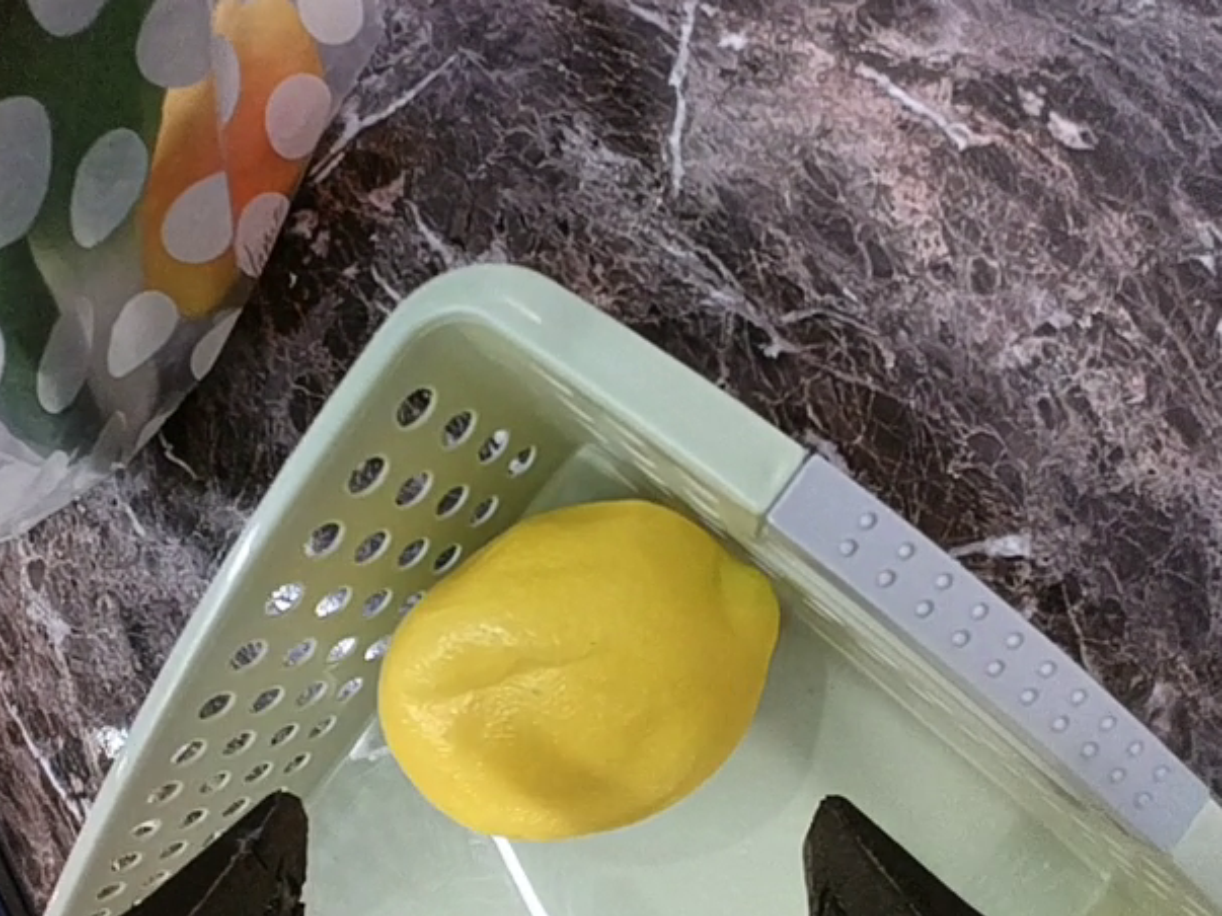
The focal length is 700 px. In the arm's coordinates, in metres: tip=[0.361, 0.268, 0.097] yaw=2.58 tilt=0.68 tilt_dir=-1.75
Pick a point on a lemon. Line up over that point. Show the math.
Lemon: pixel (570, 683)
Spot straight below the gripper: (594, 801)
Offset right in the picture ~ -0.003 m
Offset up in the picture ~ 0.022 m
Picture right, in the arm's axes = (cos(yaw), sin(yaw)) = (cos(2.58), sin(2.58)) = (-0.846, 0.533)
Picture up, in the arm's axes = (-sin(yaw), cos(yaw)) = (-0.533, -0.846)
Move = offset right * picture right + offset up * picture up = -0.003 * (-0.846, 0.533) + 0.022 * (-0.533, -0.846) = (-0.009, -0.020) m
New position = tip + move = (0.361, 0.268) + (-0.009, -0.020) = (0.352, 0.248) m
Distance to move = sqrt((-0.009)**2 + (-0.020)**2) = 0.022 m
Lined up already (within 0.02 m)? 0.022 >= 0.02, so no
